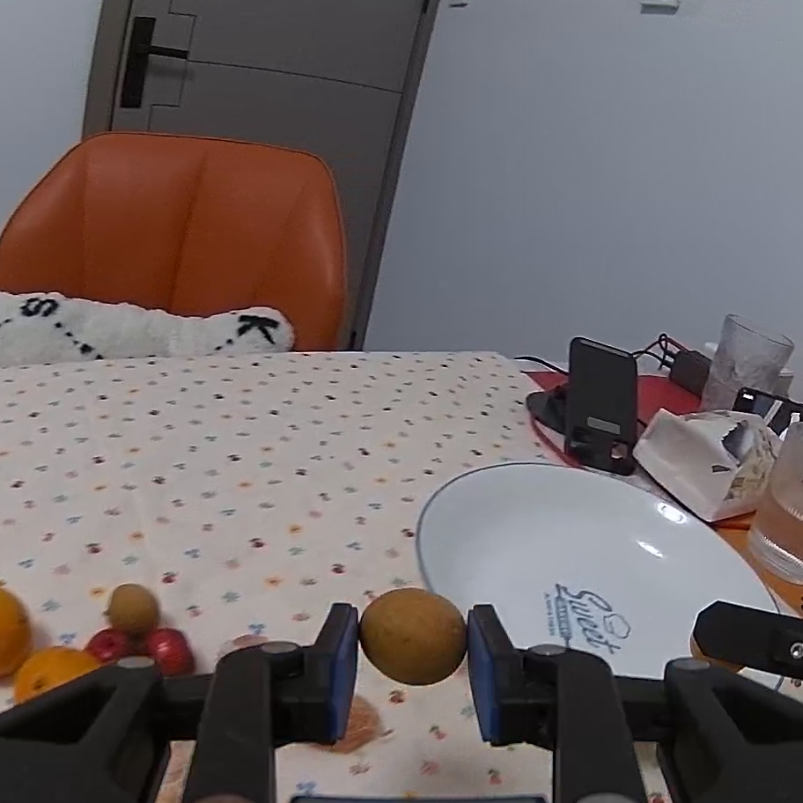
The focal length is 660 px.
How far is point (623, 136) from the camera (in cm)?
106.6
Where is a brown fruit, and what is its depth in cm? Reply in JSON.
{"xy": [412, 637], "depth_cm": 14.3}
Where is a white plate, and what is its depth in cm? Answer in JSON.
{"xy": [600, 529], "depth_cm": 39.2}
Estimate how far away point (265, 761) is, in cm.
7.1
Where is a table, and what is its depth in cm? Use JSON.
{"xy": [71, 450], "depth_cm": 37.2}
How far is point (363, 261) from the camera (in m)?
1.868
